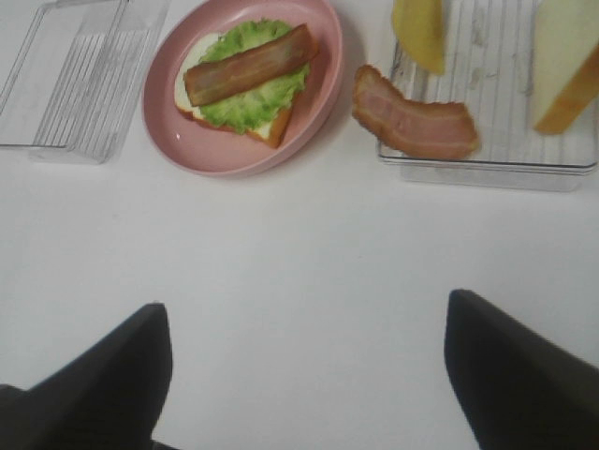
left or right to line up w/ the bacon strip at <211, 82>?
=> Horizontally, the bacon strip at <211, 82> is offset from the gripper to the left.
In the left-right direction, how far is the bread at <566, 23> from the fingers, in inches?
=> The left-right offset of the bread at <566, 23> with respect to the end effector is 6.7 inches right.
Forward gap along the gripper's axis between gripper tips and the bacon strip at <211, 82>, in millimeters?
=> The along-axis distance from the fingertips to the bacon strip at <211, 82> works out to 342 millimeters.
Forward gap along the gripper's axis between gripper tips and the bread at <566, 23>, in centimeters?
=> The fingertips would draw even with the bread at <566, 23> after a forward move of 21.0 centimeters.
